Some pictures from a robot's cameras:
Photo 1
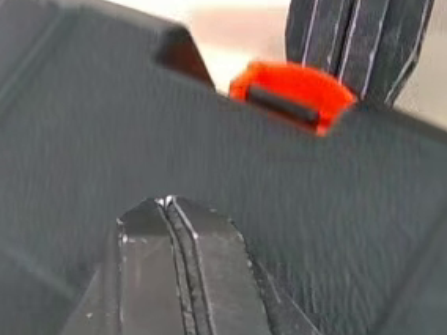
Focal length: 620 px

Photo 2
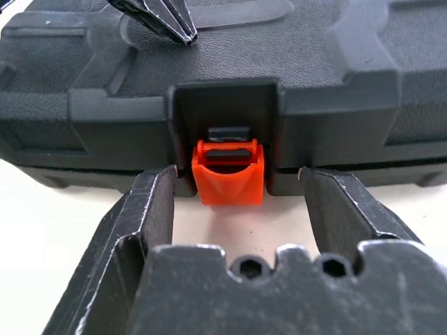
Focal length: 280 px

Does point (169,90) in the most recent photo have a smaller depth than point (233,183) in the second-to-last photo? yep
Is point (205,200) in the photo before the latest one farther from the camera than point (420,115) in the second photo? yep
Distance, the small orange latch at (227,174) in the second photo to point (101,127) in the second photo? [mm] 47 mm
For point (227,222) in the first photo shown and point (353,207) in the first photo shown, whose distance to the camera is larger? point (353,207) in the first photo shown
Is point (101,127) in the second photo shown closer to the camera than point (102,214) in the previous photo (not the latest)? yep
